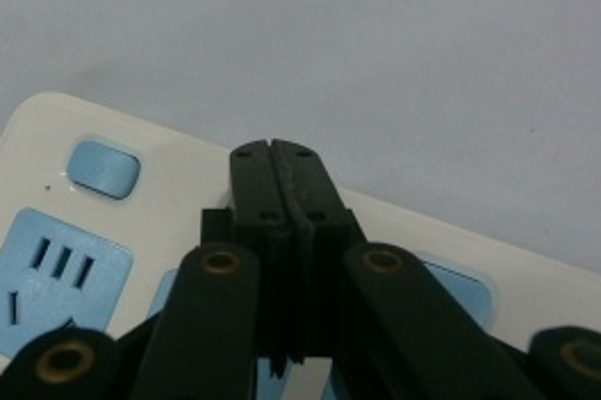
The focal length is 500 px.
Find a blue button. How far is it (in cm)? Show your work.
Location: (103, 167)
Endpoints: (95, 189), (111, 148)
Size in pixels = √((111 - 95)² + (189 - 148)²) = 44 px
Physical size ≈ 1.1 cm
Distance from the camera = focal length × physical size / size in pixels = 500 × 1.1 / 44 = 12.5 cm
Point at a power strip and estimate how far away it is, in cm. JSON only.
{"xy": [78, 232], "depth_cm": 12.1}
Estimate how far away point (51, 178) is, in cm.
12.6
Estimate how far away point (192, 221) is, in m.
0.117
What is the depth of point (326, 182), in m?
0.090
